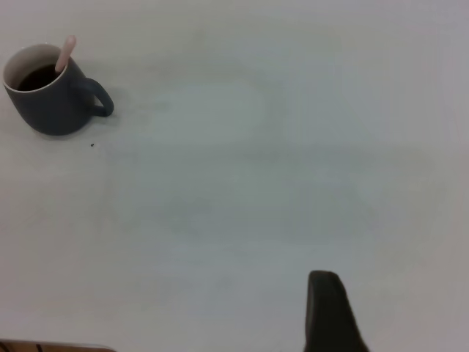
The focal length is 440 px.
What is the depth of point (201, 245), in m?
0.51
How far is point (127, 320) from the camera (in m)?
0.47
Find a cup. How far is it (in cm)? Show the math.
Location: (59, 108)
Opposite edges: (27, 122), (78, 66)
Apparent size = √((78 - 27)² + (122 - 66)²) = 76 px
True size ≈ 9.9 cm
Depth = focal length × true size / apparent size = 440 × 9.9 / 76 = 57.3 cm
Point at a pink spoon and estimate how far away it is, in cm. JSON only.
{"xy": [62, 59], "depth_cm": 52.6}
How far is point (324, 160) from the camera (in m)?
0.56
